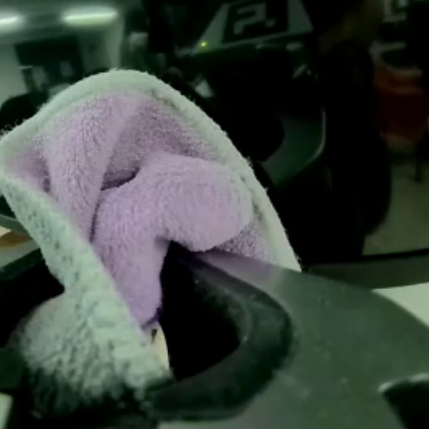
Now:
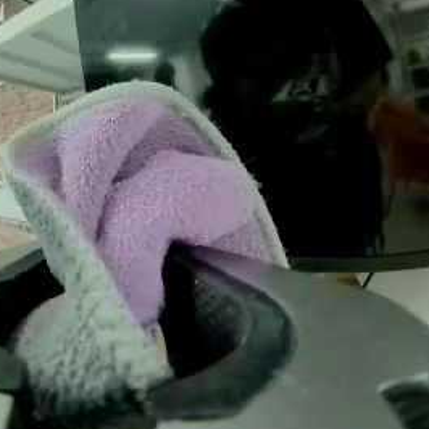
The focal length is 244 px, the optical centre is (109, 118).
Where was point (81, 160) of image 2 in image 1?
moved
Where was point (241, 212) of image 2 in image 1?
moved
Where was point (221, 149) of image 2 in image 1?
moved
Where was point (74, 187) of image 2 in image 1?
moved
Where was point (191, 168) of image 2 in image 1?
moved
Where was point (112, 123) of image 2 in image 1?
moved
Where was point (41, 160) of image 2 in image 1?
moved
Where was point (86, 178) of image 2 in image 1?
moved
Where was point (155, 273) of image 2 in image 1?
on the gripper
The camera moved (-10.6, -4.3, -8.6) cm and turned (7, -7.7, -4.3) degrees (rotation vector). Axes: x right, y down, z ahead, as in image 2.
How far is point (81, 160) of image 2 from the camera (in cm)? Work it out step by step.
In image 1: it moved, so can't triangulate
Depth by eye ≈ 8.3 cm
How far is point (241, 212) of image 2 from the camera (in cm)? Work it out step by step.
In image 1: it moved, so can't triangulate
Depth by eye ≈ 8.5 cm
